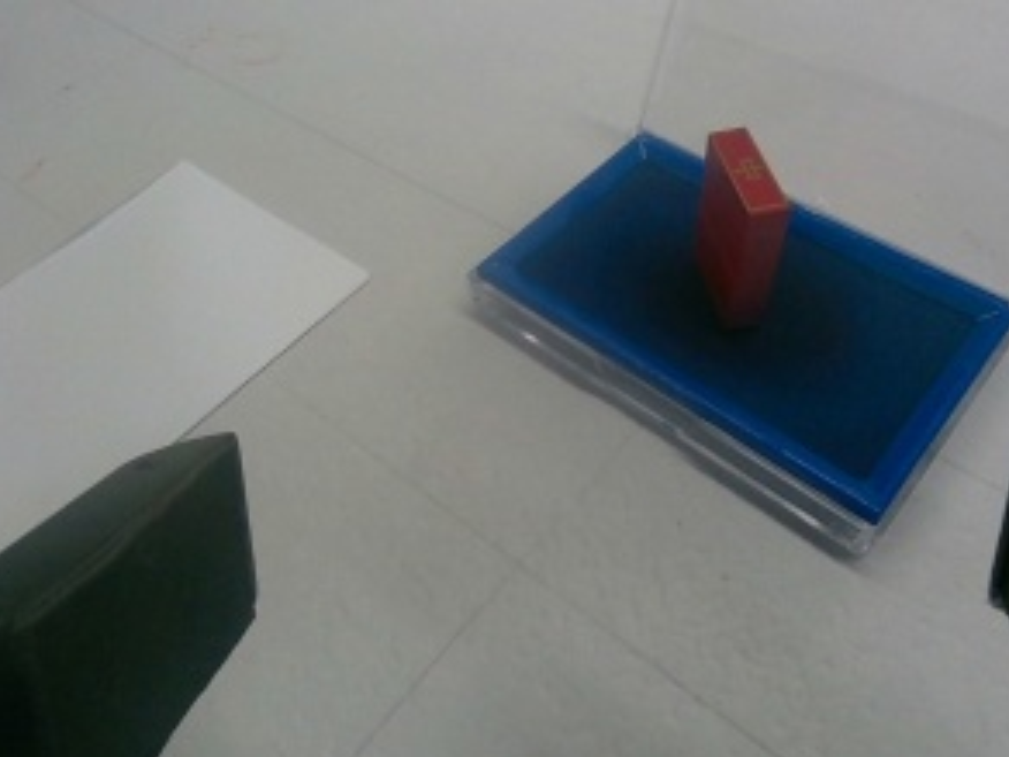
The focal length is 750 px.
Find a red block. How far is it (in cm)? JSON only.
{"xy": [744, 202], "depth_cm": 17.9}
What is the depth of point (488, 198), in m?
0.268
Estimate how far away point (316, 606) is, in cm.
18.7
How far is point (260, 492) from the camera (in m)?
0.207
